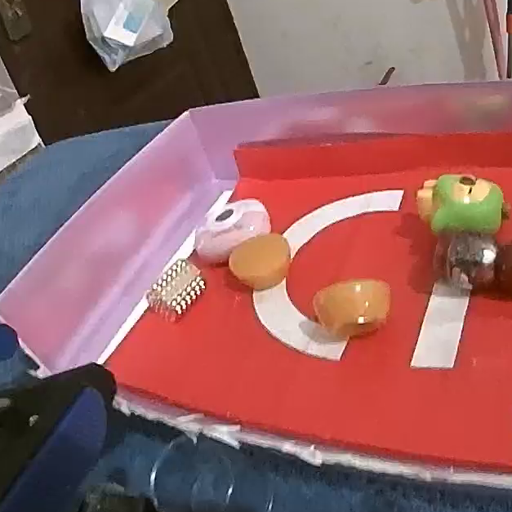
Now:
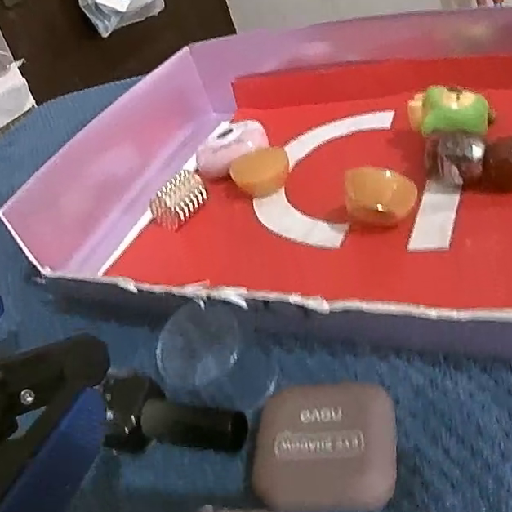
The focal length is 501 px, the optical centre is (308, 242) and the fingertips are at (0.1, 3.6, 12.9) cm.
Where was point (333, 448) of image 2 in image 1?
out of view
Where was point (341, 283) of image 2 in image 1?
[339, 409]
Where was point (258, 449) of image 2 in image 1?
out of view
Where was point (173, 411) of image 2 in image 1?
out of view
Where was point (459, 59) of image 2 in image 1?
[473, 135]
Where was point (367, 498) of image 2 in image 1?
out of view
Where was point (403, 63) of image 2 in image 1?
[414, 138]
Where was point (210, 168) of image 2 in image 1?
[209, 253]
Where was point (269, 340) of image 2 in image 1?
[266, 465]
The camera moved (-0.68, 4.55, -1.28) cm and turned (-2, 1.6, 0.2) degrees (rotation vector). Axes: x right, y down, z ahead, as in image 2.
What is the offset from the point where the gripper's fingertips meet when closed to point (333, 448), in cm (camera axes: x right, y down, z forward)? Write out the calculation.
Same point in image 1: out of view, so can't triangulate
Estimated depth ≈ 15.5 cm
Right of the camera ≈ 0.8 cm
Down from the camera ≈ 6.8 cm
Offset = (right, down, depth) - fingertips = (0.8, 6.8, 15.5) - (0.1, 3.6, 12.9) = (0.7, 3.2, 2.6) cm
Between the fingers? no
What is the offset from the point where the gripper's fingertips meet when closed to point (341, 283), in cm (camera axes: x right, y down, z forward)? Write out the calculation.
Same point in image 1: (339, 409)
Lens distortion: small
Corrected for the turn = (339, 409) rotated by (2, -1.6, -0.2) degrees = (325, 389)
Parallax in y = 389 - 283 = 106 px
Pixels from centre = 389 - 242 = 147 px
Depth = (focal length · move down - pixels from centre · move ahead) / parallax = (501 · 4.55 - 147 · (-1.28)) / 106 = (2279.55 - (-188.16)) / 106 = 2467.71 / 106 = 23.3 cm
Right of the camera = (x - centre x) · depth / focal length = (341 - 308) · 23.3 / 501 = 1.5 cm
Down from the camera = (y - centre y) · depth / focal length = (283 - 242) · 23.3 / 501 = 1.9 cm
Offset = (right, down, depth) - fingertips = (1.5, 1.9, 23.3) - (0.1, 3.6, 12.9) = (1.4, -1.7, 10.4) cm
Between the fingers? no
